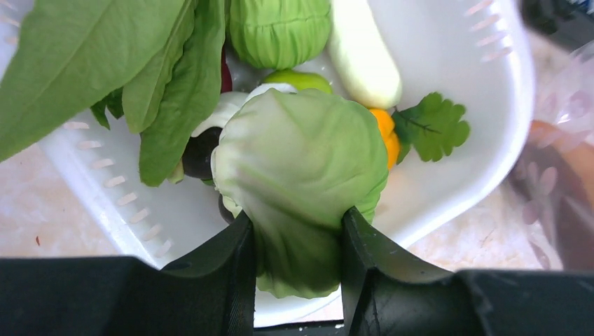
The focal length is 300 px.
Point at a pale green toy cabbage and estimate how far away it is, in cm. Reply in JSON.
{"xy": [300, 161], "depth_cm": 11.2}
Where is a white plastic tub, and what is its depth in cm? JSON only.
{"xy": [457, 42], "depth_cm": 23.3}
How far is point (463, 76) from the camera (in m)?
0.242
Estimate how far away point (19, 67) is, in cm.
14.5
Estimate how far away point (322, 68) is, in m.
0.325
